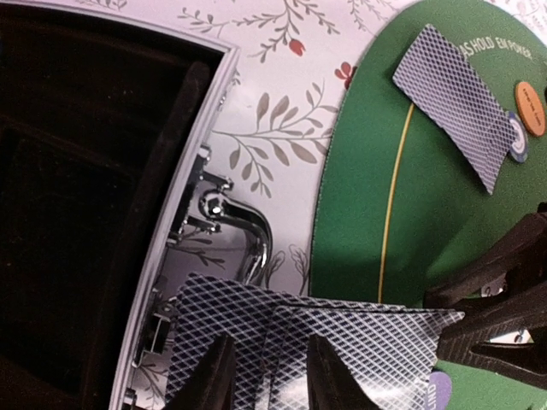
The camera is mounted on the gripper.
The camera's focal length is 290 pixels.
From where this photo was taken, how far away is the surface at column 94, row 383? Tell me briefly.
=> 69 mm.
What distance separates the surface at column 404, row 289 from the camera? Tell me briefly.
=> Its depth is about 132 mm.
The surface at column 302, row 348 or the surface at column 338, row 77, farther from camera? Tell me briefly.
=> The surface at column 338, row 77 is deeper.
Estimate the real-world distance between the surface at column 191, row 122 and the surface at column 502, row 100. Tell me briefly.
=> About 221 mm, straight-line.
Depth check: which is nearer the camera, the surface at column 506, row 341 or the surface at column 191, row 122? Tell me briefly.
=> That's the surface at column 191, row 122.
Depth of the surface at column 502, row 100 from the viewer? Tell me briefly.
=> The camera is 164 mm from the surface at column 502, row 100.
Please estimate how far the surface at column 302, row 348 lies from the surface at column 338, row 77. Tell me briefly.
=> Somewhere around 125 mm.
